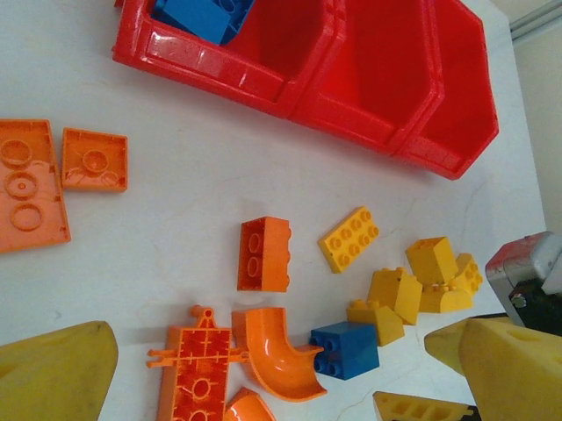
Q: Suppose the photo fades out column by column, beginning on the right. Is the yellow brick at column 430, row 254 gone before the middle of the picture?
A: yes
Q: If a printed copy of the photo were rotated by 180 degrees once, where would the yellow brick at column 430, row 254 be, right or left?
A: left
